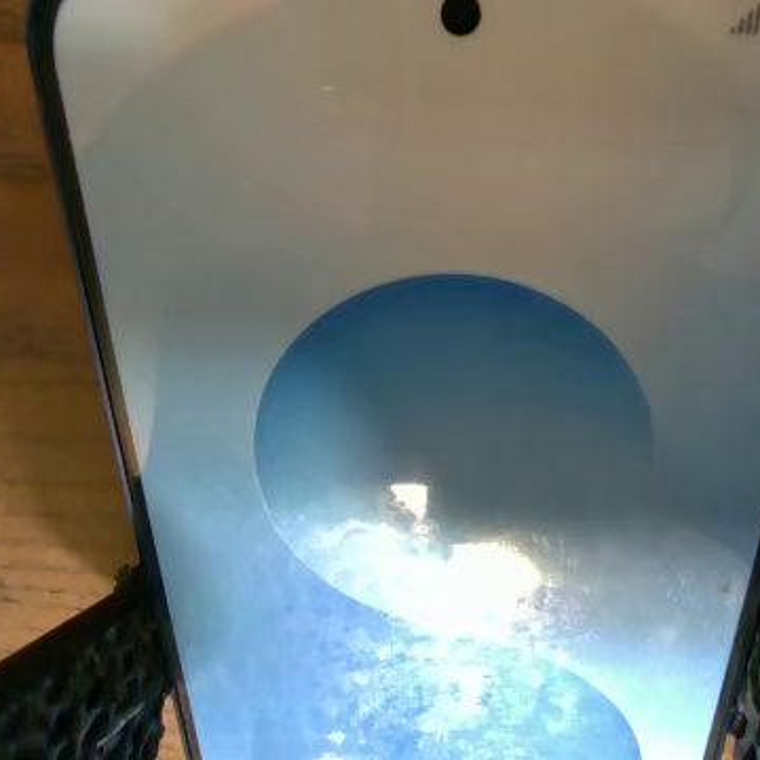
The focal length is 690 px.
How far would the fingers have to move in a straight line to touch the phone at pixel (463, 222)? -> roughly 5.8cm
